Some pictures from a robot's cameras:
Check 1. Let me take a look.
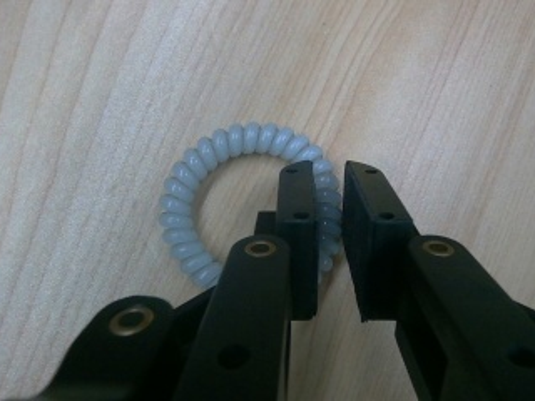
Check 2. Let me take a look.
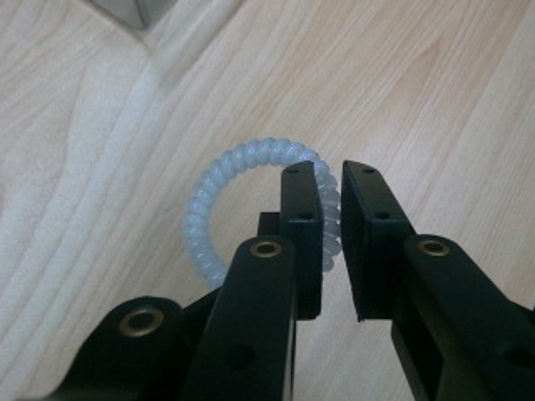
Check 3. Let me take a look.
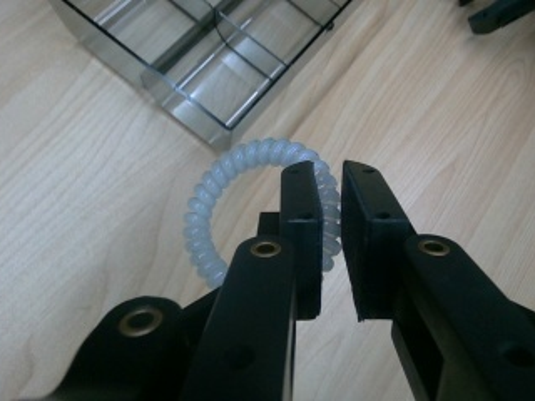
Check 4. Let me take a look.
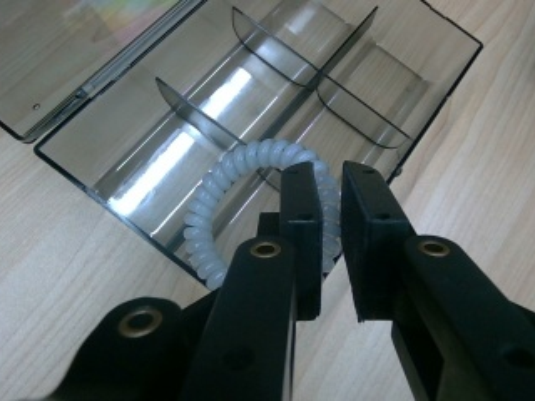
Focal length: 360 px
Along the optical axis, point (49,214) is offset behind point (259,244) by 11.0 cm.
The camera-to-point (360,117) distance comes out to 19.9 cm.
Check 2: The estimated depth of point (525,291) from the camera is 18.5 cm.
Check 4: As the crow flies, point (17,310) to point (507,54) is 32.6 cm.
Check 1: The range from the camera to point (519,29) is 11.4 cm.
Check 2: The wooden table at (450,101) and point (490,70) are 3.7 cm apart.
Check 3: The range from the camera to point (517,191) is 24.8 cm.
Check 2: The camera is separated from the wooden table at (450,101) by 19.9 cm.
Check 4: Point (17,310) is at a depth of 17.6 cm.
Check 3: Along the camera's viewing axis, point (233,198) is 22.1 cm out.
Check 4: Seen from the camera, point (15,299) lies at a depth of 17.7 cm.
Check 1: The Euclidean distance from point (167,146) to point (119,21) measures 4.2 cm.
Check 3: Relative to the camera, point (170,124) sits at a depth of 22.7 cm.
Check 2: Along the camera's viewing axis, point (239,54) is 18.8 cm out.
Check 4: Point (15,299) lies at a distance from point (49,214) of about 4.1 cm.
